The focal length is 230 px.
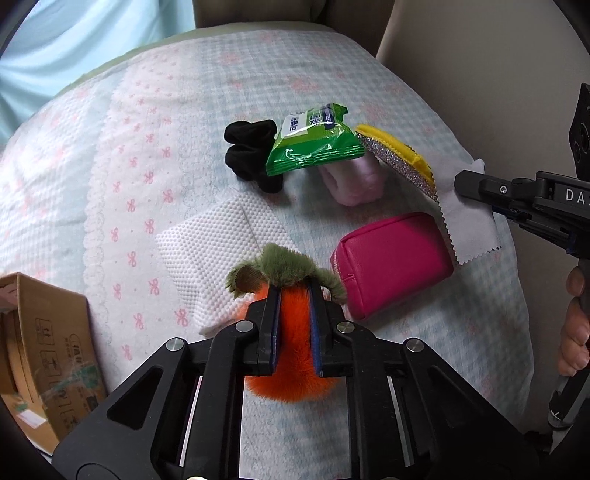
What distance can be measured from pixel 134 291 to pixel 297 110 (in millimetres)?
276

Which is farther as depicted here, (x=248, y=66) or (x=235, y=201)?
(x=248, y=66)

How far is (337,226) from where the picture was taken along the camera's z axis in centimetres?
20.9

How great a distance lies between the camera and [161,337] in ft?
0.514

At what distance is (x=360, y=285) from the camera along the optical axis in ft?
0.508

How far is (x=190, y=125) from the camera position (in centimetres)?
24.2

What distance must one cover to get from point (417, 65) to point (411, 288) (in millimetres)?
607

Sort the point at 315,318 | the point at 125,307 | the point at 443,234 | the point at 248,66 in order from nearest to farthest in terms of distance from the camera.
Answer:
the point at 315,318, the point at 125,307, the point at 443,234, the point at 248,66

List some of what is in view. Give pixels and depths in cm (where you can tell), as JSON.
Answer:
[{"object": "fuzzy orange carrot plush", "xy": [291, 370], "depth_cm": 8.5}, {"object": "cardboard box", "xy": [41, 351]}, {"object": "magenta pouch", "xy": [391, 262], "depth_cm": 16.0}, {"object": "bed", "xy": [146, 148], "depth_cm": 22.5}, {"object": "green packet", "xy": [313, 143], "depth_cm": 16.8}, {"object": "white textured cloth", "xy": [214, 251], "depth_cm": 17.9}]

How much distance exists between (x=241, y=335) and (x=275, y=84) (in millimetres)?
323

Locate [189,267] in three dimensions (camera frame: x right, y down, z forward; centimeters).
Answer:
(-8.5, 3.3, 16.5)

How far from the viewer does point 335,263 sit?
0.178 meters

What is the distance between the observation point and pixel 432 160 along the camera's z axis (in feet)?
0.432

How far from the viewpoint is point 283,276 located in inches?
4.18

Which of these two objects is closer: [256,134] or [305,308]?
[305,308]

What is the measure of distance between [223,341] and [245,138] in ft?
0.572

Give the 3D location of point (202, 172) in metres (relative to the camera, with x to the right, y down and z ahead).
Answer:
(-0.098, -0.056, 0.219)

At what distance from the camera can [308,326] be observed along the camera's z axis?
9.4 centimetres
